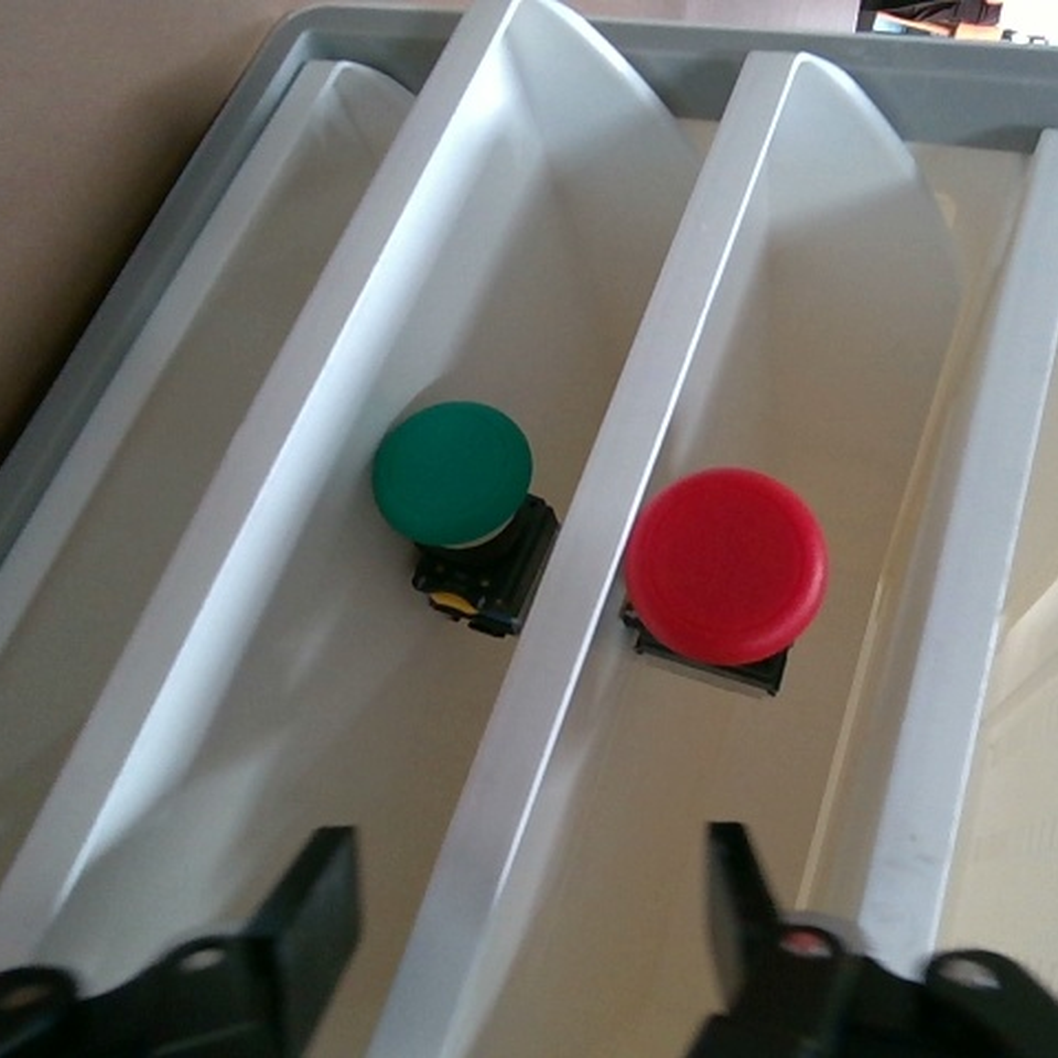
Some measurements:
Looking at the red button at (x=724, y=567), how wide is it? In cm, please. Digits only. 3.7
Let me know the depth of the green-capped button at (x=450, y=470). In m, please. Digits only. 0.200
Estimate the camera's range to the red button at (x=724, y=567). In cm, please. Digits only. 15.8
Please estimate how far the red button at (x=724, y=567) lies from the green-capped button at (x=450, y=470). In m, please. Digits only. 0.074
